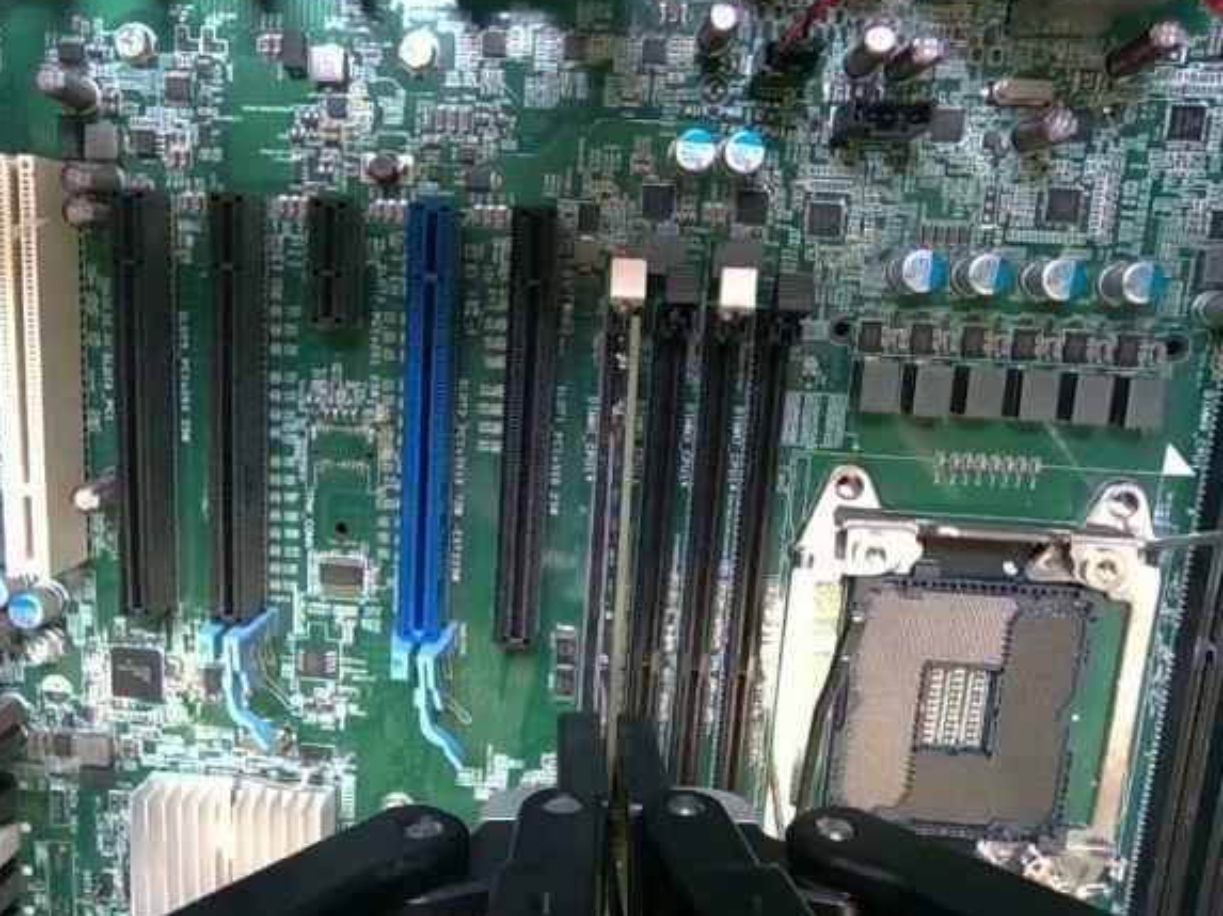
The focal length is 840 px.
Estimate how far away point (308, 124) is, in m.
0.172
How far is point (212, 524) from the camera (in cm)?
18.1
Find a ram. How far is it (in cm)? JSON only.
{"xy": [620, 545], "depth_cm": 17.6}
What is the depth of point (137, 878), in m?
0.187
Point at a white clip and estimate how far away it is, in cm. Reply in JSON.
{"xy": [630, 287], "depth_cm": 15.4}
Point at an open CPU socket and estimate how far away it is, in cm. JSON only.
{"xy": [957, 695], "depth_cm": 18.0}
